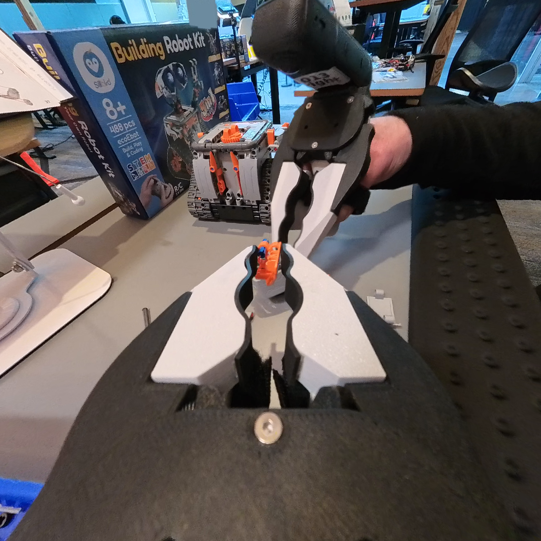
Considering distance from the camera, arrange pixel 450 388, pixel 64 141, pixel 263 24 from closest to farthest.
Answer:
pixel 263 24 → pixel 450 388 → pixel 64 141

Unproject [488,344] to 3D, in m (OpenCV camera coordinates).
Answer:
(0.170, 0.058, 0.177)

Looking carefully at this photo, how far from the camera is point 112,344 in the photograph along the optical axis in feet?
0.764

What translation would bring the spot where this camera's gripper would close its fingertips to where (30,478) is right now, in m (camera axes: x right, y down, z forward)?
(-0.174, 0.166, 0.013)

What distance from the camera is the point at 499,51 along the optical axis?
5.001 ft

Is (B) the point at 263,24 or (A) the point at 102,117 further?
(A) the point at 102,117

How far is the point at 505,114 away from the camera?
0.814 feet

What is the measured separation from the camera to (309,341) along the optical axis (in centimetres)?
7.3

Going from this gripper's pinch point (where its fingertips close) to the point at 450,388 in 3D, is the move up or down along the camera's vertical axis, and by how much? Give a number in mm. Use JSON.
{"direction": "down", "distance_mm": 99}

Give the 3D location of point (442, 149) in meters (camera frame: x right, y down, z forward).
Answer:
(0.190, -0.134, 0.251)

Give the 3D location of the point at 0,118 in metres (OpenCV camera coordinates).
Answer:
(-0.254, -0.143, 0.213)

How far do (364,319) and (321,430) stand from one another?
4.3 centimetres

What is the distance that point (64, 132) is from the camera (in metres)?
3.970

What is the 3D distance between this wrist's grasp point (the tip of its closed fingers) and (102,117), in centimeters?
30.6

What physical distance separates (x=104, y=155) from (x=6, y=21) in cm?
763.9

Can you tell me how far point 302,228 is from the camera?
0.203m

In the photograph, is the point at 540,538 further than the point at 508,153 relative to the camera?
No

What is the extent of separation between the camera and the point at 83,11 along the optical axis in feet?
15.353

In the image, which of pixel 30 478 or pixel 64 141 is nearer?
pixel 30 478

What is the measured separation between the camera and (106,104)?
28.5cm

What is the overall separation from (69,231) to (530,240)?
6.632 feet

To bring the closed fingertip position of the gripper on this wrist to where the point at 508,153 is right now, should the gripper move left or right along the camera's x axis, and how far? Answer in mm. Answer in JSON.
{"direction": "right", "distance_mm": 268}

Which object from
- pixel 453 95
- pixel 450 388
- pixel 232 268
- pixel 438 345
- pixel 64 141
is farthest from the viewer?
pixel 64 141

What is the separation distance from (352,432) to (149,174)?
0.427 metres

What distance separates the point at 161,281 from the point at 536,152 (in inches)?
17.99

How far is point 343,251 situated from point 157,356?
26.4 cm

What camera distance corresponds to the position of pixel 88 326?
25.0cm
